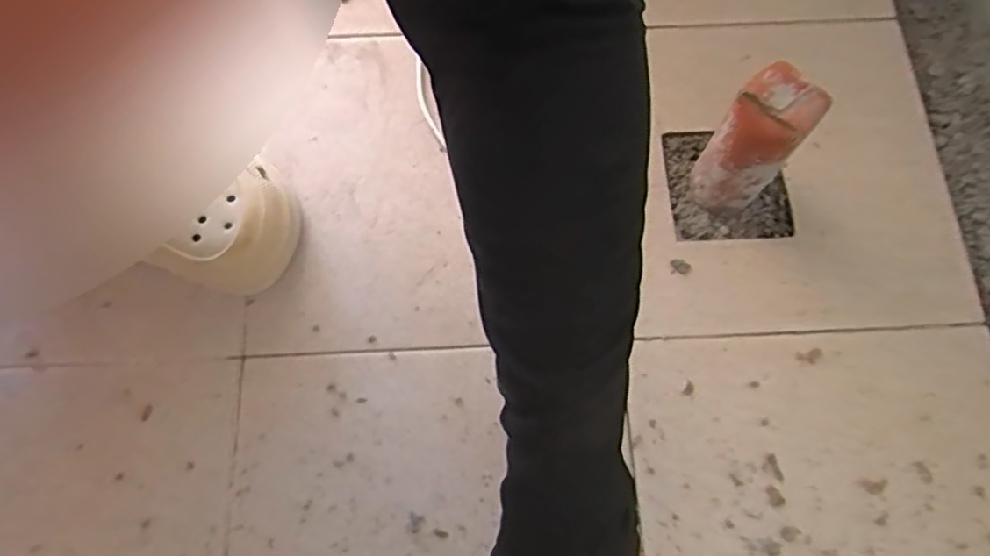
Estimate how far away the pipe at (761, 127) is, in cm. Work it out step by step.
Edge pixels: (802, 76), (698, 204)
Real span ~ 12.7 cm
Apparent span = sqrt((802 - 698)**2 + (204 - 76)**2) = 165 px
Focal length ~ 610 px
Depth = focal length * real span / apparent span = 610 * 12.7 / 165 = 47.0 cm
